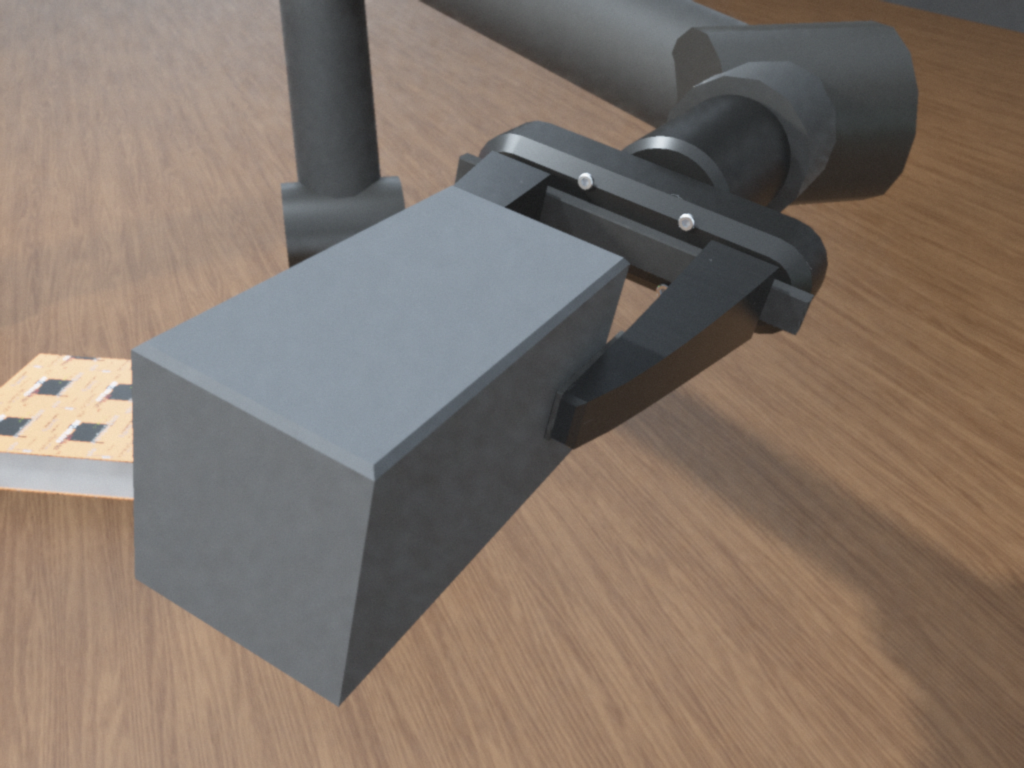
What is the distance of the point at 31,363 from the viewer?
81.7 cm

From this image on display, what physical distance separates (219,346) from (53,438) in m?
0.616

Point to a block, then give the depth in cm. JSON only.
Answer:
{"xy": [359, 428], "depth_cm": 16.1}

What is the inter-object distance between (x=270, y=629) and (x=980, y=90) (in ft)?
6.321

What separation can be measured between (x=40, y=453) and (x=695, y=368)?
58.0 cm

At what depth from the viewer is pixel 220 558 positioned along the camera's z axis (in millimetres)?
182

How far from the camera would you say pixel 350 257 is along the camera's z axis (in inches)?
8.10

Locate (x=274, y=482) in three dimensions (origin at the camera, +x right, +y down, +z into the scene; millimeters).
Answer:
(-39, 16, 165)

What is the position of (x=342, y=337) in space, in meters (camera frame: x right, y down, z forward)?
(-0.031, -0.008, 0.181)

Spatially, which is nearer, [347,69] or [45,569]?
[45,569]

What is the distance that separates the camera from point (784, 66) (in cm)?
40.0

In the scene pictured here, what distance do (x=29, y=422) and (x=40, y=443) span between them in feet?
0.113

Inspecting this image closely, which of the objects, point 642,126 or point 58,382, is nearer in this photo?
point 58,382

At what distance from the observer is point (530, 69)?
6.328ft

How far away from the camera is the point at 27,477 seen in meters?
0.715

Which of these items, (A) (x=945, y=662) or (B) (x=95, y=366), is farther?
(B) (x=95, y=366)

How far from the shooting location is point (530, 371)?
20.0cm

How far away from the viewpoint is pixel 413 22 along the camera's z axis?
236.0 cm
